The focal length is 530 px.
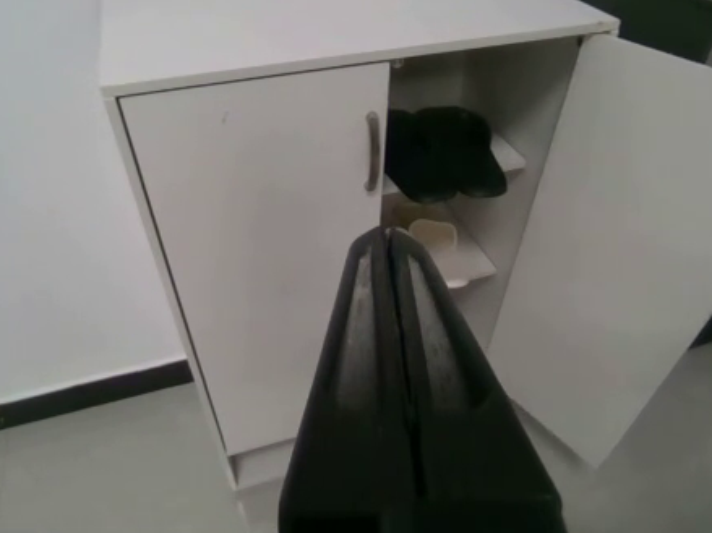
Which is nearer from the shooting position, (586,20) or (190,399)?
(586,20)

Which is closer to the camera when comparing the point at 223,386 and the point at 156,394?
the point at 223,386

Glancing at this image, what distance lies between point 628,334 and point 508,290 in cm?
17.5

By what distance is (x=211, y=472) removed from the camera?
979mm

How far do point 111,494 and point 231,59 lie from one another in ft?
2.760

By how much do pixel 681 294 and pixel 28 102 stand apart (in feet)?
2.796

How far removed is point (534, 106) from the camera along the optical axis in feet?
2.274

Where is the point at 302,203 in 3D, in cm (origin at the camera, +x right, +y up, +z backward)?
(-5.6, 6.6, -55.3)

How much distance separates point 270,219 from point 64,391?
71.2 centimetres

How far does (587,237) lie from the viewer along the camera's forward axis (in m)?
0.696

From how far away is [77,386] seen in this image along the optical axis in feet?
3.304

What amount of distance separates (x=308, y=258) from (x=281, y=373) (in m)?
0.208

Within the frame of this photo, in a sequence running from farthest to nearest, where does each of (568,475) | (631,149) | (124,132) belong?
(568,475) → (631,149) → (124,132)

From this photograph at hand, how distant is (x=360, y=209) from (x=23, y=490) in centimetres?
84.2

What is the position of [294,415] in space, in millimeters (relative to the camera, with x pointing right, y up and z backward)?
(-96, -231, -823)

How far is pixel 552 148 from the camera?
660 mm

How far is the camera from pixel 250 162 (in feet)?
1.631

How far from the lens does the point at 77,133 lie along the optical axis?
27.82 inches

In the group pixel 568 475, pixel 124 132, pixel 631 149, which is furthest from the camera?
pixel 568 475

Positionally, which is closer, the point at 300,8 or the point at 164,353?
the point at 300,8

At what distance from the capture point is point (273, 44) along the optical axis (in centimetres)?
46.9

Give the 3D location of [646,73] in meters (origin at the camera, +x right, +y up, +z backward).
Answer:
(0.296, 0.197, -0.548)

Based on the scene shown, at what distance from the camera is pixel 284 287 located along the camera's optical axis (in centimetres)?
62.6
